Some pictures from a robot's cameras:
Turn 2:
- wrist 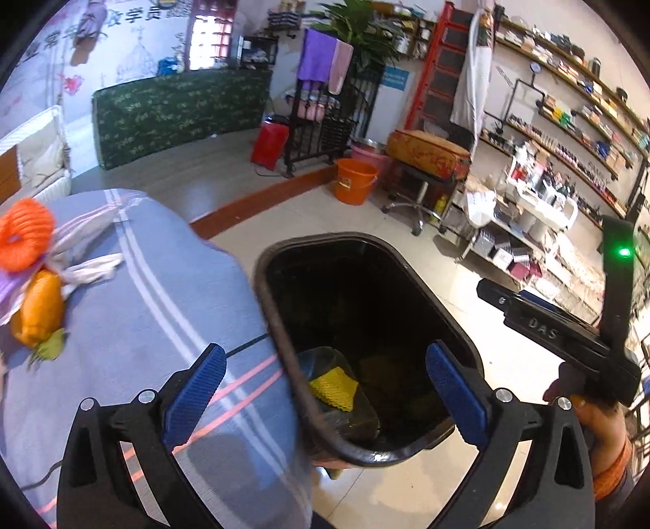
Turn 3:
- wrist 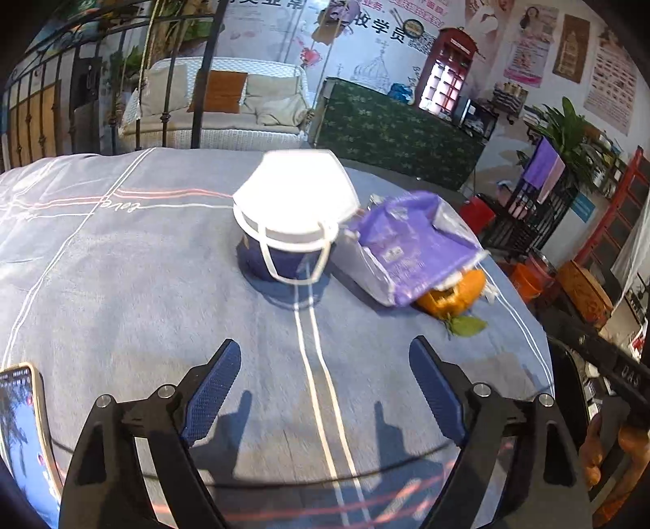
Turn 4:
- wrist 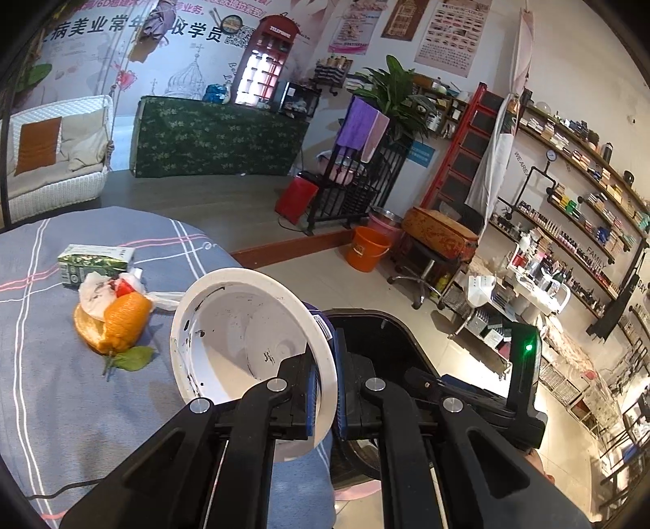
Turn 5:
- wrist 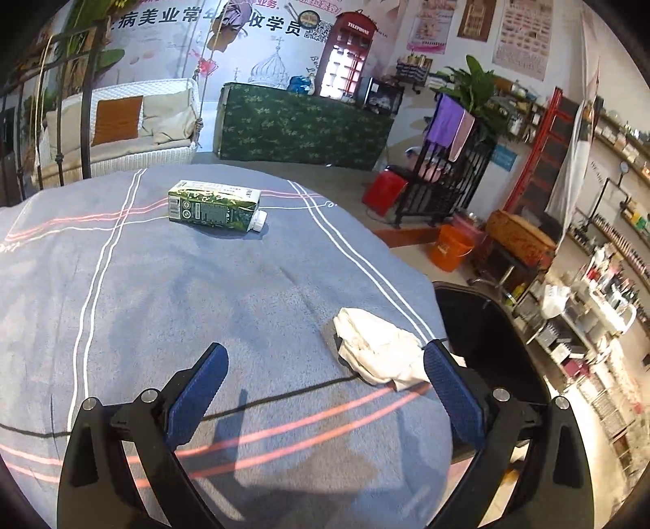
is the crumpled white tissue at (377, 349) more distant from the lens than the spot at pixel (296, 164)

no

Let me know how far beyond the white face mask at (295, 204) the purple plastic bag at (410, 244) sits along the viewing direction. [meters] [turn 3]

roughly 0.05 metres

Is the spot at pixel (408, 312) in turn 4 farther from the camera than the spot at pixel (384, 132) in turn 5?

no

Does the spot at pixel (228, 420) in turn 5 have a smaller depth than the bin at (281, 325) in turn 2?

yes

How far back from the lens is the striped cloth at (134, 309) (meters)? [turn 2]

roughly 0.16 metres

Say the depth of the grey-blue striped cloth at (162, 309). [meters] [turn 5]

roughly 0.18 metres

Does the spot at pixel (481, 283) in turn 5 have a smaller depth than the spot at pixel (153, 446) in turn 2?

no

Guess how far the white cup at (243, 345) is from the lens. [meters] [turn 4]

roughly 0.14 metres

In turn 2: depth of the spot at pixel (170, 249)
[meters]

roughly 0.22 metres

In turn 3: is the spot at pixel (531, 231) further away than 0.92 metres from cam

yes

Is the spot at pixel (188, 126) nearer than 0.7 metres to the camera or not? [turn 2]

no

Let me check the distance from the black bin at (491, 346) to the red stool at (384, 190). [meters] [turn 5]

roughly 1.54 metres

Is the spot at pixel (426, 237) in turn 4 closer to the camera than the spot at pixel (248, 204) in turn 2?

no

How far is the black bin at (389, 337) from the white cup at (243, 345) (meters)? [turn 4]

roughly 0.38 metres

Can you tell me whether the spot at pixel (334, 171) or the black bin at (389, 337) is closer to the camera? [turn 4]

the black bin at (389, 337)

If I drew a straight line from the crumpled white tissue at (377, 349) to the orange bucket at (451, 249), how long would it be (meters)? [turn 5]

roughly 1.67 metres

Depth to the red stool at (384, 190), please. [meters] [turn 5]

roughly 1.74 metres

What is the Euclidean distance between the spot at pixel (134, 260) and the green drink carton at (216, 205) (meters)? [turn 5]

roughly 0.12 metres

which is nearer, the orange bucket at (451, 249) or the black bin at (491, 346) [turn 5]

the black bin

